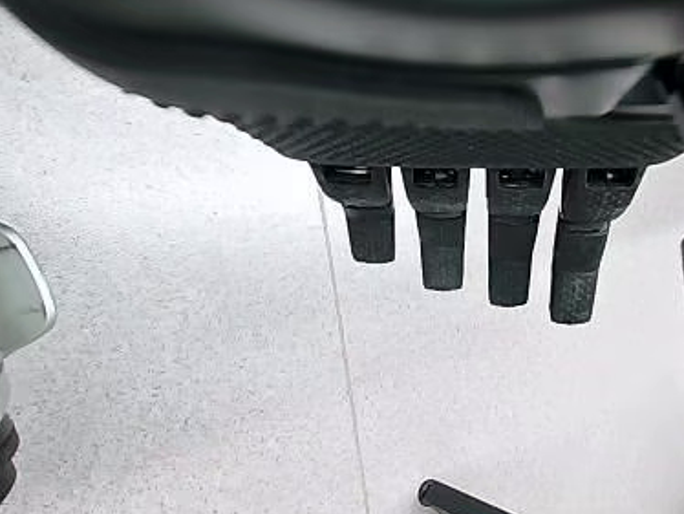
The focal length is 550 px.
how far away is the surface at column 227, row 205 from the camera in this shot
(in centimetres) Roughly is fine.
About 53 cm.
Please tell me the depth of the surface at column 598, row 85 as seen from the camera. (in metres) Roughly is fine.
0.06 m from the camera.
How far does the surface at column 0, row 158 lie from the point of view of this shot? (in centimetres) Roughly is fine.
45 cm, roughly.
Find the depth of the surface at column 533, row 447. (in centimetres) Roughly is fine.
It's 75 cm away.
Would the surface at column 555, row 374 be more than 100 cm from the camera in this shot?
no
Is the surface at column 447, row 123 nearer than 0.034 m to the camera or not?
no
